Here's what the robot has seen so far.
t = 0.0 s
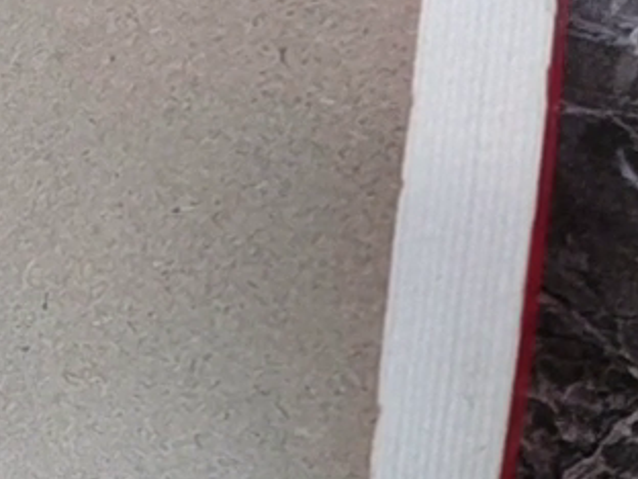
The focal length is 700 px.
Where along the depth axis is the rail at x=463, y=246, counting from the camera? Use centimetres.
9.2 cm
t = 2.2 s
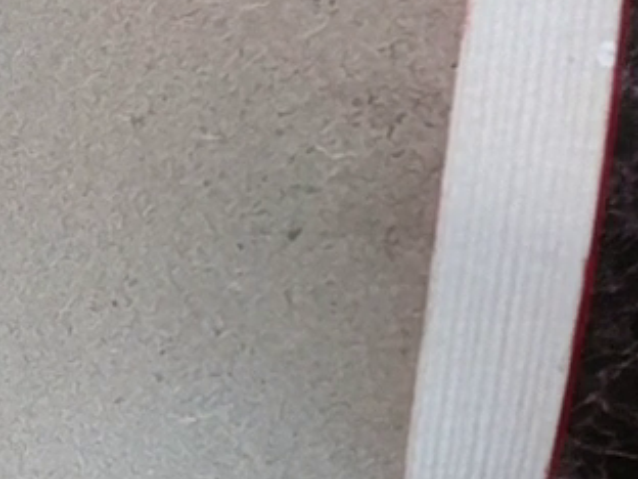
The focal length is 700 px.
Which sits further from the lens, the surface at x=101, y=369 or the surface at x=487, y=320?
the surface at x=101, y=369
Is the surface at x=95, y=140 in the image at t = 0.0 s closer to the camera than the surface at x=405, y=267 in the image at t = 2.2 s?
no
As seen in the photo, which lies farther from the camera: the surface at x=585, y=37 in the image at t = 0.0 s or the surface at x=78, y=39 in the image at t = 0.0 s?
the surface at x=78, y=39 in the image at t = 0.0 s
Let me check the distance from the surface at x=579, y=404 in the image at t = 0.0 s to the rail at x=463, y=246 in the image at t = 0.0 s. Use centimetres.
2.7 cm
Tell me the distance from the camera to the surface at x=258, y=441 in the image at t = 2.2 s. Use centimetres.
9.5 cm
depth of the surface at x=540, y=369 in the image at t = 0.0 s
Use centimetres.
9.1 cm
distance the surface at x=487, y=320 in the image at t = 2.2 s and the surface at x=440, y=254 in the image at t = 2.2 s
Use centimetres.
0.9 cm
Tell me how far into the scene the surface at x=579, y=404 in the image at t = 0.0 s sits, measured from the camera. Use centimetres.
8.8 cm
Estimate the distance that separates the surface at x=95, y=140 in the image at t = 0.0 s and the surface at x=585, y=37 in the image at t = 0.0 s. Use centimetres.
8.0 cm
